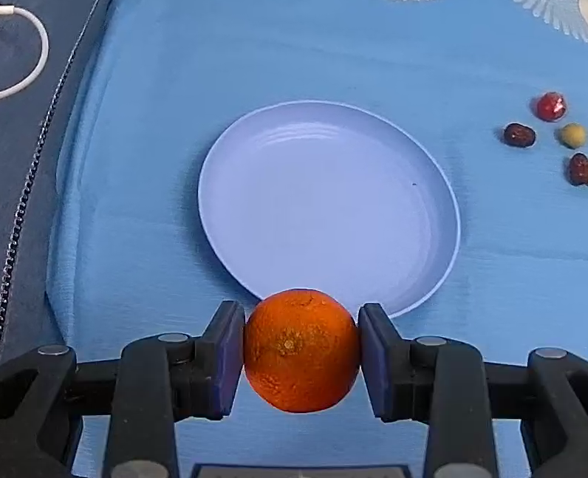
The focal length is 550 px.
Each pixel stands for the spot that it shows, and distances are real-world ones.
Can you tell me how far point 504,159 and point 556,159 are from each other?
2.53 inches

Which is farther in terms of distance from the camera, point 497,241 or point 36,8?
point 497,241

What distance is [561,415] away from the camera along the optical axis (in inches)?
2.93

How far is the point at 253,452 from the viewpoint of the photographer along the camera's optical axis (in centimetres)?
33.2

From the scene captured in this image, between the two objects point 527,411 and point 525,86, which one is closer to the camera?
point 527,411

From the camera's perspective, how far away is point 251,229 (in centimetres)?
39.9

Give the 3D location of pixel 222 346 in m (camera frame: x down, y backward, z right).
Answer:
(0.022, -0.111, -0.015)

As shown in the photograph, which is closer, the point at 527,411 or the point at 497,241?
the point at 527,411

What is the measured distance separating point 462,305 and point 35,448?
0.377 meters

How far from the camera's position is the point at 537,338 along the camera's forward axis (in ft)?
1.314

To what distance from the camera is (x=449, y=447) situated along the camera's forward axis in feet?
0.228

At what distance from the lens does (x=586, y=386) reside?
86mm

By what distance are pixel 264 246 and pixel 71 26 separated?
242 millimetres

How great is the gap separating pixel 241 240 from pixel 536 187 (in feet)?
0.928

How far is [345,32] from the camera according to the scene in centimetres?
54.5

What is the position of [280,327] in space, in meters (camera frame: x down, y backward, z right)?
(0.023, -0.139, -0.004)

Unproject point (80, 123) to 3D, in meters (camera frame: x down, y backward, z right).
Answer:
(-0.087, -0.402, -0.168)

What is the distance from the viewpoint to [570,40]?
610 millimetres

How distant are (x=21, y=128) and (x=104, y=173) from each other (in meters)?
0.083

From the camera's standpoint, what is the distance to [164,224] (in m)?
0.394

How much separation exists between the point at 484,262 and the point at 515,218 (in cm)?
6.2

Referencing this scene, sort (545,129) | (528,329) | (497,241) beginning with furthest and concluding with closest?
(545,129)
(497,241)
(528,329)

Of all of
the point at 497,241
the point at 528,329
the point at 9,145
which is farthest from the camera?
the point at 497,241
